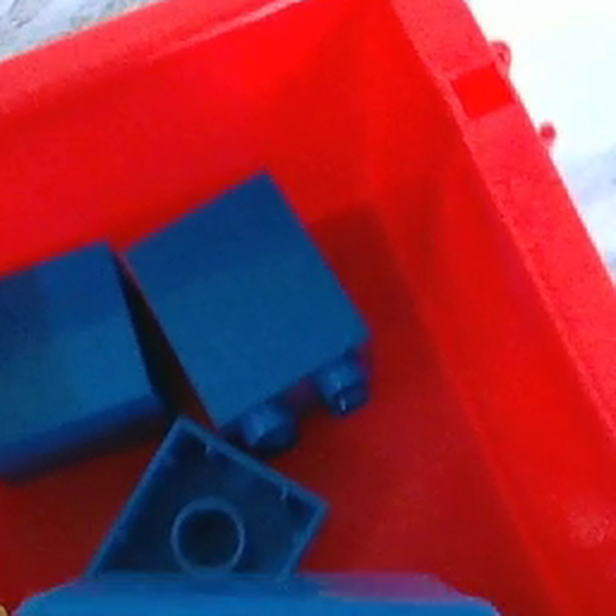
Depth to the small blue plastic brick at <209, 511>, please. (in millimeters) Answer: 165 mm
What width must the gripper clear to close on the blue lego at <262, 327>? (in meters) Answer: 0.031 m
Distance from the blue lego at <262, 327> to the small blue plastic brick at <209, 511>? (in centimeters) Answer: 3.4 cm
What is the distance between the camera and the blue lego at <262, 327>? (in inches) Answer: 6.6 in
